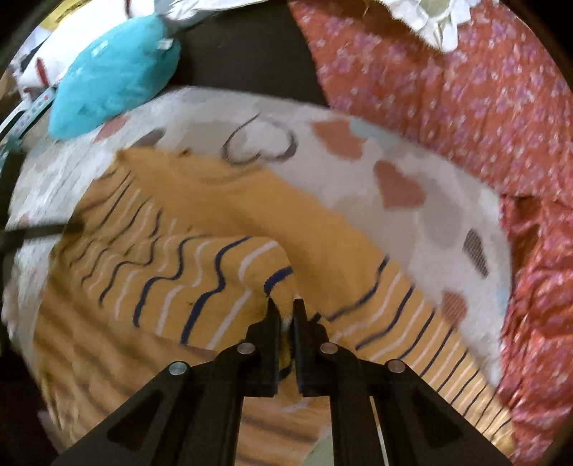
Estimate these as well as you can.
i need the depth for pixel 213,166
Approximately 21.7 cm.
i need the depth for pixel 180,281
Approximately 15.7 cm.
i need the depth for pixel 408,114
Approximately 28.4 cm.
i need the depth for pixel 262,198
Approximately 19.3 cm.
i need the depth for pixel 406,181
Approximately 24.7 cm.
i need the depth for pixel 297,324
Approximately 9.9 cm.
